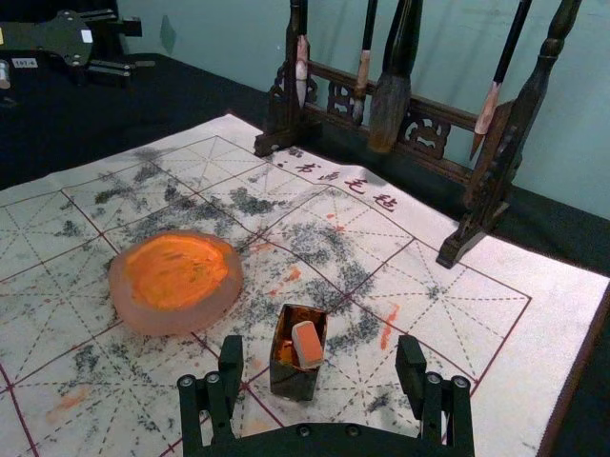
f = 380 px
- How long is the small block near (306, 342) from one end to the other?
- 0.020 m.
